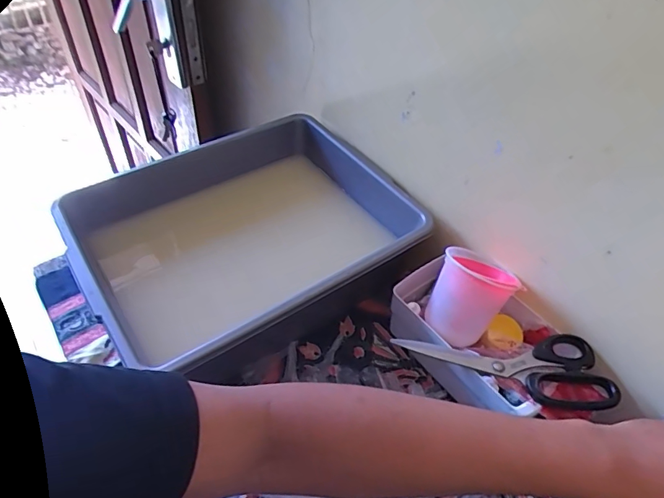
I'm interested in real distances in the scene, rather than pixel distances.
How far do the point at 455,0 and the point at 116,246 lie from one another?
58.2 centimetres

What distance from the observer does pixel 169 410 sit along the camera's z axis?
30.0 cm

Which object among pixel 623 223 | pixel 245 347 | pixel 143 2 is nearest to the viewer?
pixel 623 223

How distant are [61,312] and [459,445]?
523mm

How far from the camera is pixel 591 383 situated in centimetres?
47.6

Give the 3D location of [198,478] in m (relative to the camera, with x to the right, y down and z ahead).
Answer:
(-0.085, 0.146, 0.300)

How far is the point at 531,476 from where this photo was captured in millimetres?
333

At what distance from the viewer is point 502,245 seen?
549 millimetres

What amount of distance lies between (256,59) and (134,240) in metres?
0.414

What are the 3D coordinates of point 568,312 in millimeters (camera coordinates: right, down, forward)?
(243, 65, 484)

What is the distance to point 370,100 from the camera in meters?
0.617

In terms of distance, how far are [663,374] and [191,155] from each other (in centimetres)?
61.1

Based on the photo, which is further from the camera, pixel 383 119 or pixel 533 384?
pixel 383 119

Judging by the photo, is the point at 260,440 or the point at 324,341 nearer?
the point at 260,440

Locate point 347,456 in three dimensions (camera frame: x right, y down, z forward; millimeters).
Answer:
(11, 145, 331)

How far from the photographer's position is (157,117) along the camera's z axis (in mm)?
1029

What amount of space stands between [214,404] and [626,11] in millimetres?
413

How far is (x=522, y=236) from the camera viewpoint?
522 mm

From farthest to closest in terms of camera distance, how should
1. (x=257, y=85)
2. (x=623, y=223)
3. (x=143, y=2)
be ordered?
1. (x=257, y=85)
2. (x=143, y=2)
3. (x=623, y=223)

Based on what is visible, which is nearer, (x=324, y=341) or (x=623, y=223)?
(x=623, y=223)

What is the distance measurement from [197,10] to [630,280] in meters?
0.731

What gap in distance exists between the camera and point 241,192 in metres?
0.709

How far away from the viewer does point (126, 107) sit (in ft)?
3.812
